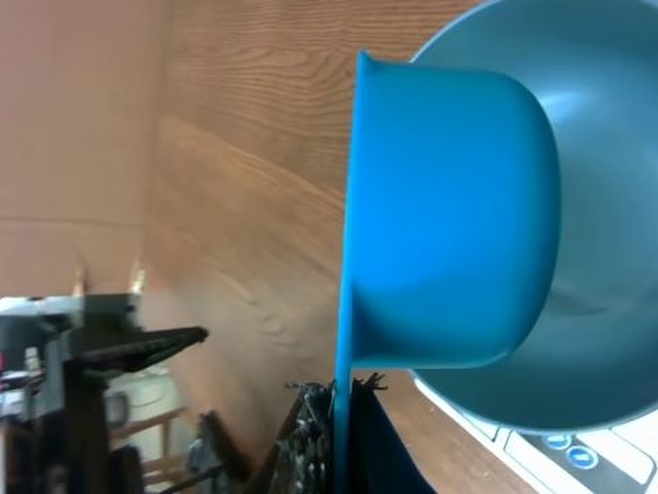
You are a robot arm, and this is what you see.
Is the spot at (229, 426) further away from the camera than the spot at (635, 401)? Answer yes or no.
yes

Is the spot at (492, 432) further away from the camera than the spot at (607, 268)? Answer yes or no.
yes

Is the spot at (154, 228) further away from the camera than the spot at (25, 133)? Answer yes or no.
yes

